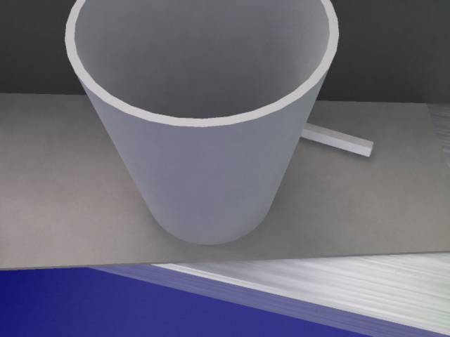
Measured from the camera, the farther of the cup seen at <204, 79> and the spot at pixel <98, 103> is the cup seen at <204, 79>.
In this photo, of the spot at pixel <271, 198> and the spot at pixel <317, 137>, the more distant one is the spot at pixel <317, 137>.
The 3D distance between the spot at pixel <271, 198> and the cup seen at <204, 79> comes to 6.5 cm.
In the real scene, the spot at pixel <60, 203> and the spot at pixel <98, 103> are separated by 10.8 cm, point to point.
